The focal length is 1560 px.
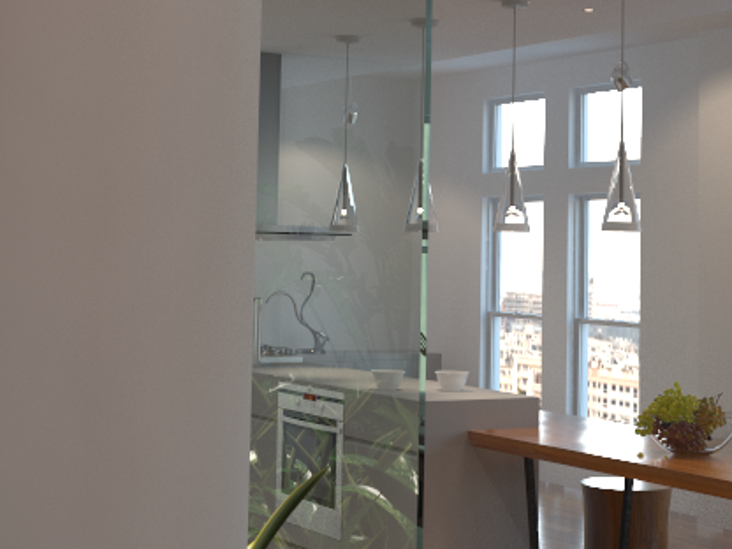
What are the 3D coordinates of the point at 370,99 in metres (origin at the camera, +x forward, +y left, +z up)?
(2.92, -0.01, 0.33)

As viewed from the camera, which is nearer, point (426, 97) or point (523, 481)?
point (426, 97)

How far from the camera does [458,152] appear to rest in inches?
433

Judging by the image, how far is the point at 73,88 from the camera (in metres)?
1.66

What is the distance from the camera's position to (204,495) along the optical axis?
173cm

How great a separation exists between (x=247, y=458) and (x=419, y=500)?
100cm

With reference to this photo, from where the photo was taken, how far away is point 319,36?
3105 millimetres

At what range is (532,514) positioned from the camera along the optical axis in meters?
6.44

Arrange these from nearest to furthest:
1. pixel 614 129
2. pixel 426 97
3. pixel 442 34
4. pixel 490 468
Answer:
pixel 426 97
pixel 490 468
pixel 442 34
pixel 614 129

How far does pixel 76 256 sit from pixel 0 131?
0.17m

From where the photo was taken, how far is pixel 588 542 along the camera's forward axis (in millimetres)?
6927

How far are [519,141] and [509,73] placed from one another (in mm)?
470

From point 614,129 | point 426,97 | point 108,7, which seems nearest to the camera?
point 108,7

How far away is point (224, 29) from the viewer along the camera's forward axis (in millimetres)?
1725

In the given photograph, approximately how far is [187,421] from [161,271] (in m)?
0.16

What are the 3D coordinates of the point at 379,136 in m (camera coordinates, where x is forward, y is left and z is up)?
(2.90, -0.02, 0.26)

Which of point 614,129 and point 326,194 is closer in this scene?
point 326,194

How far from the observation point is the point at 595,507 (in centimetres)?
686

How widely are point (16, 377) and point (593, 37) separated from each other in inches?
301

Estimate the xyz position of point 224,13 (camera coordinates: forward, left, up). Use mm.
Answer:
(1725, 158, 292)

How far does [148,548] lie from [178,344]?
216 mm

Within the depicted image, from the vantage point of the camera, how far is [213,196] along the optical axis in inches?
67.7

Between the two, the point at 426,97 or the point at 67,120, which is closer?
the point at 67,120
